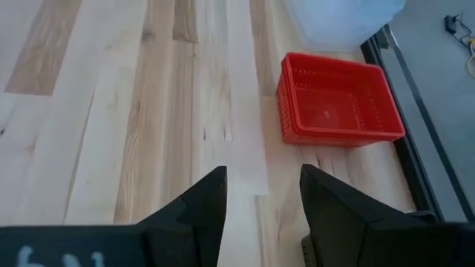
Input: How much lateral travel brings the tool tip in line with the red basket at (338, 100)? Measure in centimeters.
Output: About 14.2 centimeters to the right.
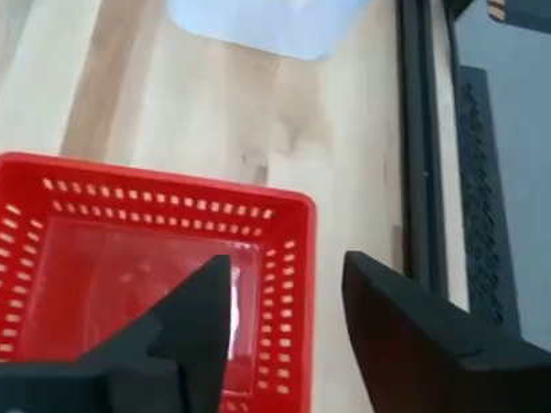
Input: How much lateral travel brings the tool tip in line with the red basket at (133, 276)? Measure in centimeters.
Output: About 7.5 centimeters to the left.
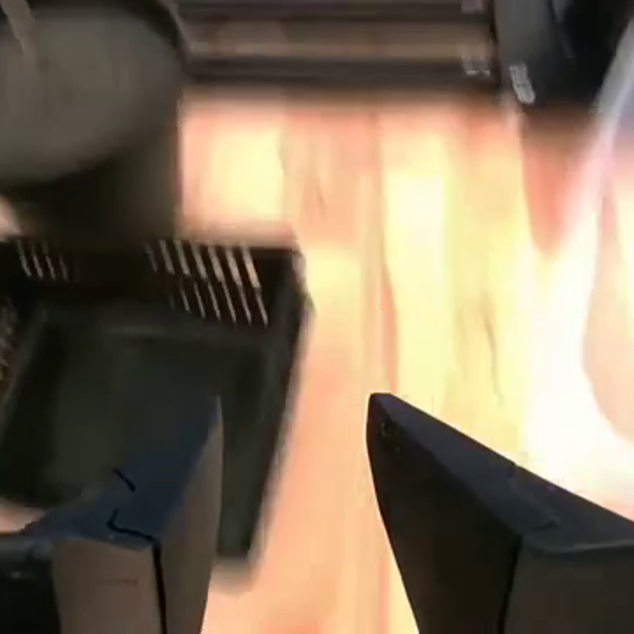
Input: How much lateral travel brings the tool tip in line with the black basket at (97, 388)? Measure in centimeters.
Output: About 7.7 centimeters to the left.
